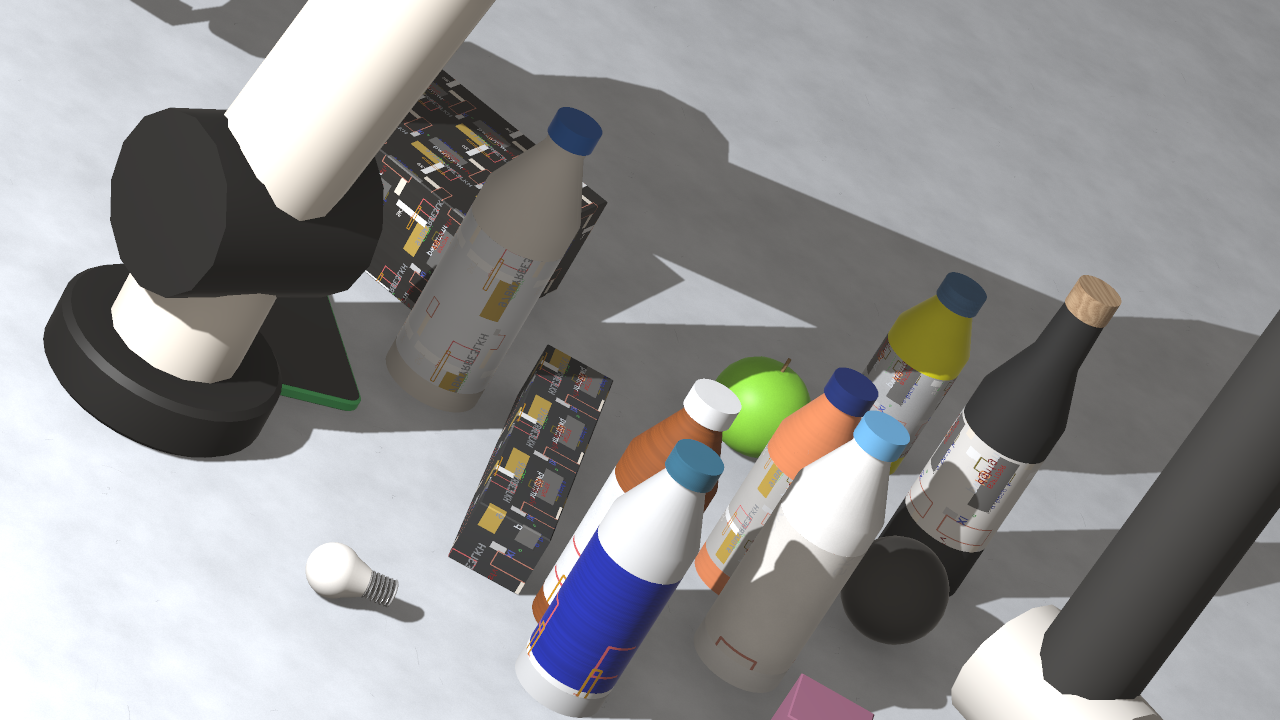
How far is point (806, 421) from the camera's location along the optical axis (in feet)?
8.34

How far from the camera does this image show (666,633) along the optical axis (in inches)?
99.67

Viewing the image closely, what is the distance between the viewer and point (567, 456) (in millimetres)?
2548

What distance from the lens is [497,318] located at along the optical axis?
101.28 inches

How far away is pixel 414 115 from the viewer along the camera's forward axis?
2.72 m

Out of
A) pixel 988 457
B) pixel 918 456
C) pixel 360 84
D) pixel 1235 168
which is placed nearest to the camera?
pixel 360 84

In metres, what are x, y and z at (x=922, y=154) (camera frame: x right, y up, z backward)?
(0.212, 0.154, -3.219)

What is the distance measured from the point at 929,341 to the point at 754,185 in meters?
0.33

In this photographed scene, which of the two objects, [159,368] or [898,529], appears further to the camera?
[898,529]

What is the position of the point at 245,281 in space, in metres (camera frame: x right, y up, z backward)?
(-0.219, 0.044, -2.380)

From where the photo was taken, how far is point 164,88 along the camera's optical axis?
9.035ft

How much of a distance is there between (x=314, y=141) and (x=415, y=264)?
1.130 feet

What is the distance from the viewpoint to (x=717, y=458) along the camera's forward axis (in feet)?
7.75

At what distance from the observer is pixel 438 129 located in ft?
8.93

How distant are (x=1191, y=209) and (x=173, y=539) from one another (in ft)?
4.08

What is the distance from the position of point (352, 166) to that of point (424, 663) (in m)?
0.28

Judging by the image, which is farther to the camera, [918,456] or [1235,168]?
[1235,168]
